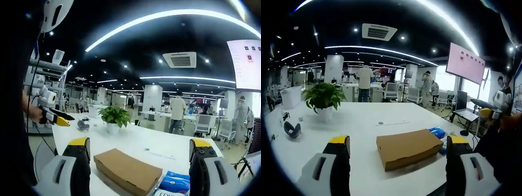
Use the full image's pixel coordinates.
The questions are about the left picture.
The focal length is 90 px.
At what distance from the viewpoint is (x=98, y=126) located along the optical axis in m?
1.086

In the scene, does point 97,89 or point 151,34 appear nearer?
point 151,34

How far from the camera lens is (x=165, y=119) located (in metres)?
3.059

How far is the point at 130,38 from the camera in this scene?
200.0 cm

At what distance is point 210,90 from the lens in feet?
14.883

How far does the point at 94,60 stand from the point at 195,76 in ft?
15.289

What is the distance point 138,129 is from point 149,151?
60.6 cm

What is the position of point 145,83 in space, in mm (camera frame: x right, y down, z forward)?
(1024, -1005, 6025)

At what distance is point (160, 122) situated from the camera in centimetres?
316.2

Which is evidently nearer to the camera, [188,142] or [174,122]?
[188,142]

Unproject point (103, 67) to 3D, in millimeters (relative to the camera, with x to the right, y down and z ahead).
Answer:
(-1347, -1496, 4056)

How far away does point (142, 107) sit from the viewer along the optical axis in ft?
19.140

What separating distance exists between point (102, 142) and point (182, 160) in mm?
643

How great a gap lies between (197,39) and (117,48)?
2351 mm

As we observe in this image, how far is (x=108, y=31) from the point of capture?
151.1 cm

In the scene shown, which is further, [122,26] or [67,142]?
[122,26]

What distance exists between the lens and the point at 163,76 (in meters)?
4.164
